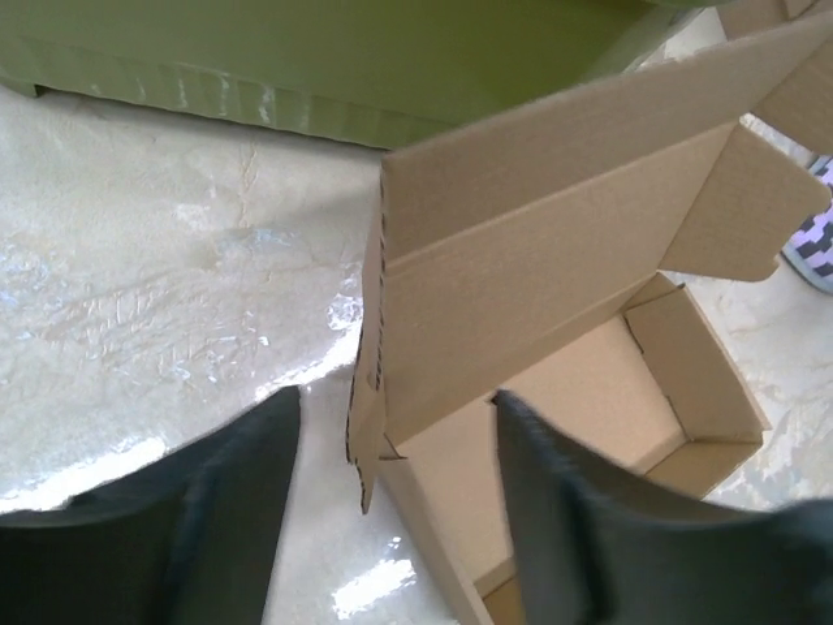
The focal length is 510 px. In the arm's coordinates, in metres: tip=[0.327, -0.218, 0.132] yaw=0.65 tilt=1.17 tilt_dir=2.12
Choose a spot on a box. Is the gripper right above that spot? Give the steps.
Box: at (530, 227)
Where the gripper would land: (349, 434)
Error right in the picture ~ 0.043 m
Error up in the picture ~ 0.058 m
Picture right, in the arm's axes = (cos(yaw), sin(yaw)) = (cos(0.65), sin(0.65)) = (0.796, 0.605)
Picture up, in the arm's axes = (-sin(yaw), cos(yaw)) = (-0.605, 0.796)
Move = error right * picture right + error up * picture up = 0.043 * (0.796, 0.605) + 0.058 * (-0.605, 0.796) = (-0.001, 0.072) m
Goal = tip + move = (0.327, -0.218) + (-0.001, 0.072) = (0.326, -0.146) m
Length of the move = sqrt((-0.001)**2 + 0.072**2) = 0.072 m
Lined up (within 0.02 m)? 0.072 >= 0.02, so no
